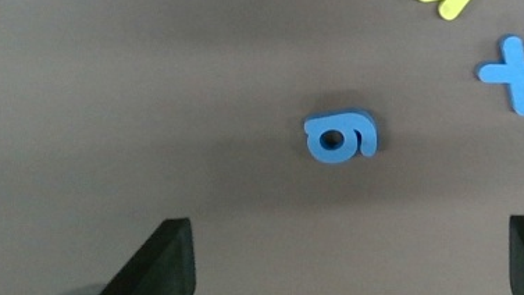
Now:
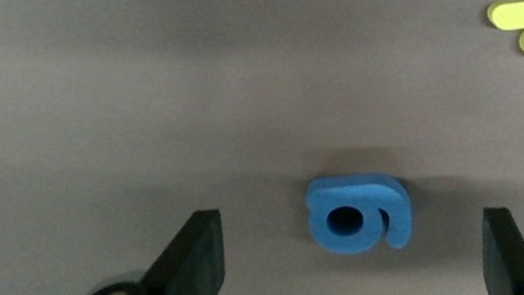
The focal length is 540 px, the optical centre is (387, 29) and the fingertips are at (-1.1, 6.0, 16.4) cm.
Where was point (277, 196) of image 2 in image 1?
[284, 129]
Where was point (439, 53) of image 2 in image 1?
[385, 21]
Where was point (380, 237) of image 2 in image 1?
[356, 149]
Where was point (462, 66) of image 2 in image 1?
[400, 29]
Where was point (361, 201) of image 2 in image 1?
[341, 125]
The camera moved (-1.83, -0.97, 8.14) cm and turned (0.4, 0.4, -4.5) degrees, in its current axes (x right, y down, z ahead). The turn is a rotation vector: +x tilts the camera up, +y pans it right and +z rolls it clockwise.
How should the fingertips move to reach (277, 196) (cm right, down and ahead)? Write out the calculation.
In image 1: (284, 129)
Lens distortion: small
With the camera's turn undone = (284, 129) rotated by (-0.4, -0.4, 4.5) degrees = (272, 124)
Parallax in y = 124 − 196 = -72 px
Pixels from centre = 124 − 29 = 95 px
Depth = (focal length × move down − pixels from centre × move ahead) ÷ parallax = (540 × (-0.97) − 95 × 8.14) ÷ (-72) = (-523.8 − 773.3) ÷ (-72) = -1297.1 ÷ (-72) = 18.0 cm
Right of the camera = (x − centre x) × depth ÷ focal length = (277 − 387) × 18.0 ÷ 540 = -3.7 cm
Down from the camera = (y − centre y) × depth ÷ focal length = (196 − 29) × 18.0 ÷ 540 = 5.6 cm
From the fingertips = (right, down, depth) − fingertips = (-3.7, 5.6, 18.0) − (-1.1, 6.0, 16.4) = (-2.6, -0.4, 1.6) cm
If I closed now, would that point be between the fingertips? no
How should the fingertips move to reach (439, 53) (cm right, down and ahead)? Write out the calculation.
In image 1: (385, 21)
Lens distortion: small
With the camera's turn undone = (385, 21) rotated by (-0.4, -0.4, 4.5) degrees = (382, 24)
Parallax in x = 382 − 439 = -57 px
Pixels from centre = 382 − 387 = -5 px
Depth = (focal length × move right − pixels from centre × move ahead) ÷ parallax = (540 × (-1.83) − (-5) × 8.14) ÷ (-57) = (-988.2 − (-40.7)) ÷ (-57) = -947.5 ÷ (-57) = 16.6 cm
Right of the camera = (x − centre x) × depth ÷ focal length = (439 − 387) × 16.6 ÷ 540 = 1.6 cm
Down from the camera = (y − centre y) × depth ÷ focal length = (53 − 29) × 16.6 ÷ 540 = 0.7 cm
From the fingertips = (right, down, depth) − fingertips = (1.6, 0.7, 16.6) − (-1.1, 6.0, 16.4) = (2.7, -5.3, 0.2) cm
If I closed now, would that point be between the fingertips? no
